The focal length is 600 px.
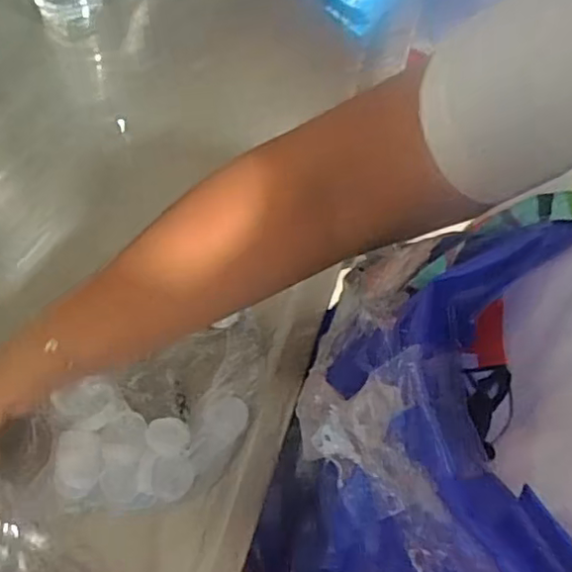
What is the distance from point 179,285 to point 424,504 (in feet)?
0.648

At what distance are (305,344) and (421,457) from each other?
30.0cm

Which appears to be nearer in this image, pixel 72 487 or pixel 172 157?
pixel 72 487

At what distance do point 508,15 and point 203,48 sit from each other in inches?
15.97

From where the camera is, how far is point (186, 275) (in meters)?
0.343

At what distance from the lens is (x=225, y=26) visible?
2.091 feet

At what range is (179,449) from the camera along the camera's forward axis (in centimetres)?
43.5

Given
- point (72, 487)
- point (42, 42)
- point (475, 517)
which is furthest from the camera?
point (42, 42)

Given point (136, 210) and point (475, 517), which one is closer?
point (475, 517)

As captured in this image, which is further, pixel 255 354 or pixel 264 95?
pixel 264 95

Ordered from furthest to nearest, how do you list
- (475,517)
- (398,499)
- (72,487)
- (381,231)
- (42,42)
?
(42,42) → (72,487) → (381,231) → (398,499) → (475,517)

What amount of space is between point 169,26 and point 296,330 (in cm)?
33.2

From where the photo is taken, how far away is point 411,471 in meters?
0.201

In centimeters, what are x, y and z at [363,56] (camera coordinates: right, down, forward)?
(6.9, -20.3, 61.8)

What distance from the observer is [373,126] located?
1.101 ft

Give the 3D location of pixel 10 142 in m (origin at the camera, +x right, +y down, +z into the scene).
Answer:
(-0.245, -0.122, 0.547)

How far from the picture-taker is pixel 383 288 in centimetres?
28.4

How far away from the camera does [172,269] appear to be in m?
0.343

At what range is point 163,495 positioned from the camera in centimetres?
43.2

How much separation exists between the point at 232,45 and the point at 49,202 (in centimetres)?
23.0

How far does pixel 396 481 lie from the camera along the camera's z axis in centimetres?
21.1

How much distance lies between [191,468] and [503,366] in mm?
271

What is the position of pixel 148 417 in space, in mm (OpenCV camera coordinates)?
(-109, 105, 459)
